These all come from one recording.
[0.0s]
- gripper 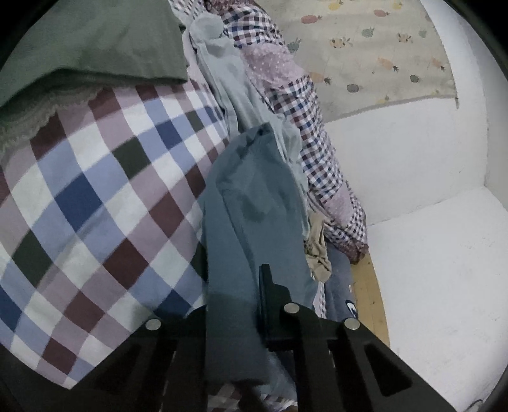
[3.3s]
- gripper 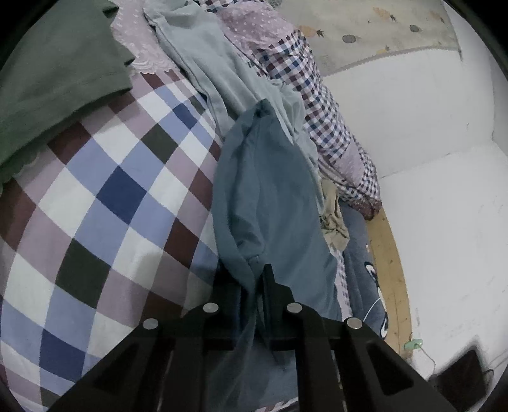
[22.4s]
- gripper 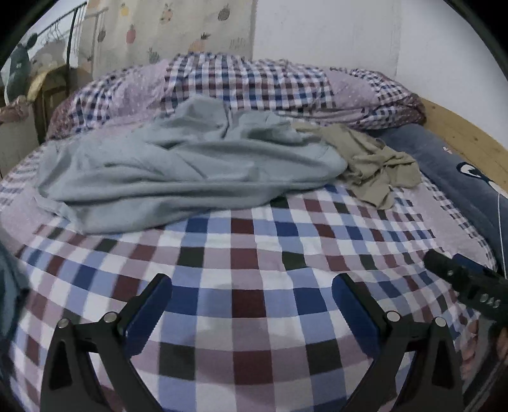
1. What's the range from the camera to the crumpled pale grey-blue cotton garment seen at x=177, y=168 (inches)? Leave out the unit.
8.7
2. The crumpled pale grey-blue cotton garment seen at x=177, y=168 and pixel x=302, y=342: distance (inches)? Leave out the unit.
8.8
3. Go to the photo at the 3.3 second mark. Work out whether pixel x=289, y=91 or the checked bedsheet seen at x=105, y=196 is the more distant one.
pixel x=289, y=91
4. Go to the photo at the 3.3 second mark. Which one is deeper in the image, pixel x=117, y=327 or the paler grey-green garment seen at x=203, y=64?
paler grey-green garment seen at x=203, y=64
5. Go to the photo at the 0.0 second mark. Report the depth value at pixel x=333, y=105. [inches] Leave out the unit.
42.8
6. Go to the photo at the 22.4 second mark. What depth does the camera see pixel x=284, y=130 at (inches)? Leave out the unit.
14.4
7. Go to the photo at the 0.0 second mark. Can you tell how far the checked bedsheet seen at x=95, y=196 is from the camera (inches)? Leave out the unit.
3.4
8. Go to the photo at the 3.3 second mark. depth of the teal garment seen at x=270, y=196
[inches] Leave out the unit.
9.0
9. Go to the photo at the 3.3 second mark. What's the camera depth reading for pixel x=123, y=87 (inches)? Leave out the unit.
3.0
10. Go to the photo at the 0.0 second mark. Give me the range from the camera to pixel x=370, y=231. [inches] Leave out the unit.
63.0
